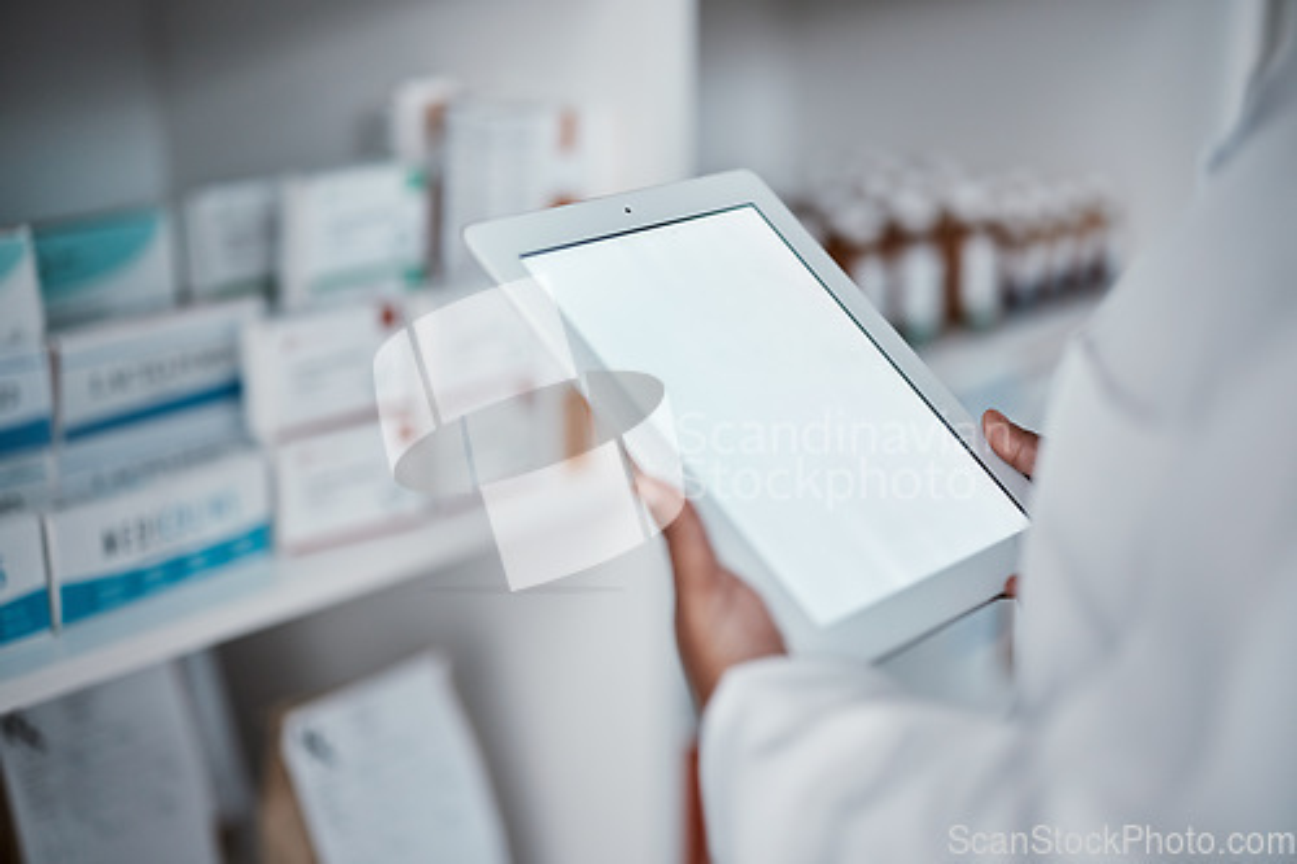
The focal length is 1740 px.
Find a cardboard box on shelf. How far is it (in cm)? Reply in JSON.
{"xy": [159, 535], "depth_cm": 83.2}
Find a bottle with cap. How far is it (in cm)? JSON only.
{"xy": [919, 265], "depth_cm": 124.5}
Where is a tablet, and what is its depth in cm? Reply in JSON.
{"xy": [782, 406], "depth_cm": 66.7}
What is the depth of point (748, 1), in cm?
141.0
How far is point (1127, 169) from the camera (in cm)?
140.0
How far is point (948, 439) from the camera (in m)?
0.70
